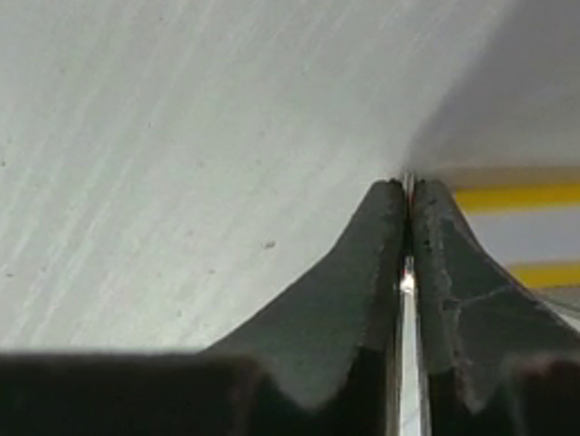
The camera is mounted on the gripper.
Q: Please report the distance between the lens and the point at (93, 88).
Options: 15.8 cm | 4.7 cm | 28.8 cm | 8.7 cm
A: 15.8 cm
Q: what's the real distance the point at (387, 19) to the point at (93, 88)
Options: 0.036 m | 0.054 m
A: 0.054 m
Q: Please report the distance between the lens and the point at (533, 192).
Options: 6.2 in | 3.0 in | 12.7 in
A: 6.2 in
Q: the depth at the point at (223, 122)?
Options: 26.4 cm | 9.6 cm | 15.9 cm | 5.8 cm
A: 15.9 cm
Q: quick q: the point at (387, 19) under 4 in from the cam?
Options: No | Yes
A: No
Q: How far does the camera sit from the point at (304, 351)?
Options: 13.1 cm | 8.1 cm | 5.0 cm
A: 8.1 cm
